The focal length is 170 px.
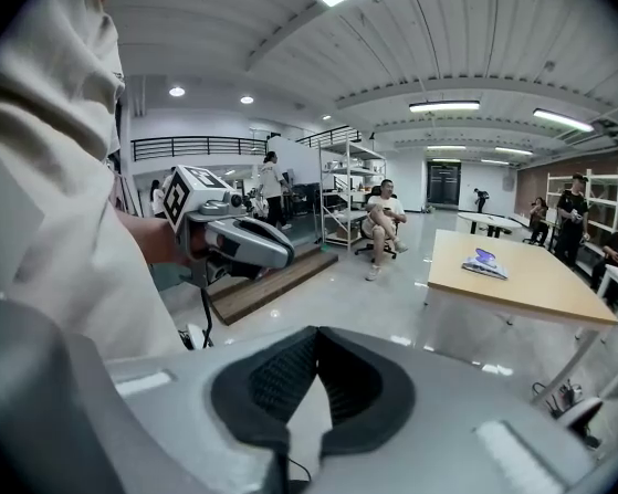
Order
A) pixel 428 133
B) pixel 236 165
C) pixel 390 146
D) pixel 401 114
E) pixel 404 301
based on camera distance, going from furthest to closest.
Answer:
pixel 236 165 → pixel 390 146 → pixel 428 133 → pixel 401 114 → pixel 404 301

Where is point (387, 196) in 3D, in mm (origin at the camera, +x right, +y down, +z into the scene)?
(1226, -800, 2403)

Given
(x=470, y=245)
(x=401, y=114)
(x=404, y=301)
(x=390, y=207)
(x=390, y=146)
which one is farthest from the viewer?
(x=390, y=146)

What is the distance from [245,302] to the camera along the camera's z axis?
1689 millimetres

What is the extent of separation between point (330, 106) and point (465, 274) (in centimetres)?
367.2

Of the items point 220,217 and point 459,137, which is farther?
point 459,137

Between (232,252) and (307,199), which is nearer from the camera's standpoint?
(232,252)

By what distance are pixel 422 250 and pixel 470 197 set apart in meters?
5.353

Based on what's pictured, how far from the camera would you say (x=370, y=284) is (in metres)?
2.002

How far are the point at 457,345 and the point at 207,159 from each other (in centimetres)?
923.3

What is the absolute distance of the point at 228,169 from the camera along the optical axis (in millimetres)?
7860

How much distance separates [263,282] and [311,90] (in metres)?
3.251

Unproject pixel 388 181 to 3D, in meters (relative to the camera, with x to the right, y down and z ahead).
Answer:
(1.226, -1.015, 2.332)

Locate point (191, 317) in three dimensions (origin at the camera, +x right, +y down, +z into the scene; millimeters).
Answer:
(-1306, 783, 1586)

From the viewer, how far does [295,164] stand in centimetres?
726.1

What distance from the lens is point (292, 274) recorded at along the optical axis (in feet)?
7.153

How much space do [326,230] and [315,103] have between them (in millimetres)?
2524

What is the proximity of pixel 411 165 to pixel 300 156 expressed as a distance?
4.790m

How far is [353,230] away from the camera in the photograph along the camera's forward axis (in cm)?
307.8

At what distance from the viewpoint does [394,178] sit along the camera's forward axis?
6046 millimetres

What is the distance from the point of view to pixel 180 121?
496.2cm

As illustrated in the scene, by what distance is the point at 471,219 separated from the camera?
1738mm

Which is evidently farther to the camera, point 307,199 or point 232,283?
point 307,199
